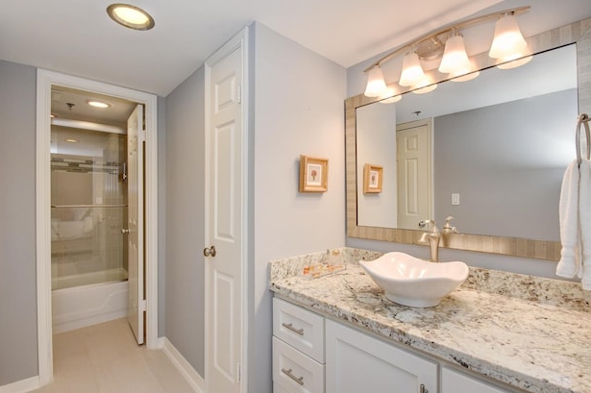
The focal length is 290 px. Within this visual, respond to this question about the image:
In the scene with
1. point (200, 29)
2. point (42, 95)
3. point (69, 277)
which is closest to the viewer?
point (200, 29)

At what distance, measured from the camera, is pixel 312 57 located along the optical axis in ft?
5.59

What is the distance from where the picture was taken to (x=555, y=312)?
1.08 meters

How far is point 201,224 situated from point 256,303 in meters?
0.72

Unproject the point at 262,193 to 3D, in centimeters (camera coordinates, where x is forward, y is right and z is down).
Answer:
(147, -17, -1)

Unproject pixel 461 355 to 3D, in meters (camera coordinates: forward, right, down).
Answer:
(0.81, 0.47, 0.45)

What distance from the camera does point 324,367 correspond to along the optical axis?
4.01 feet

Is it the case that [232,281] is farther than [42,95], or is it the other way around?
[42,95]

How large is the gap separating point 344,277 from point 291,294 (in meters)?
0.35

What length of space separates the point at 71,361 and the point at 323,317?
7.49 feet

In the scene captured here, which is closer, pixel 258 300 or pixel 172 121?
pixel 258 300

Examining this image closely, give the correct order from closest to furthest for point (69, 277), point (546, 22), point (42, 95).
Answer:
point (546, 22), point (42, 95), point (69, 277)

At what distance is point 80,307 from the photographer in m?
2.89

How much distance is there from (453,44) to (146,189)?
7.85 ft

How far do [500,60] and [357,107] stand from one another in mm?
763

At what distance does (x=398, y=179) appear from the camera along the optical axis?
169cm

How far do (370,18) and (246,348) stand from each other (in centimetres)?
178

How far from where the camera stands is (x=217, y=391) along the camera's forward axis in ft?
5.73

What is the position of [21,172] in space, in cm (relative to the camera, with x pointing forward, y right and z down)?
(191, -182, -16)

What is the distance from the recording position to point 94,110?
10.0 ft

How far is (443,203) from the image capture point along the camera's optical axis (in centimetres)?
149

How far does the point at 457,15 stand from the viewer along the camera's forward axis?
4.52ft
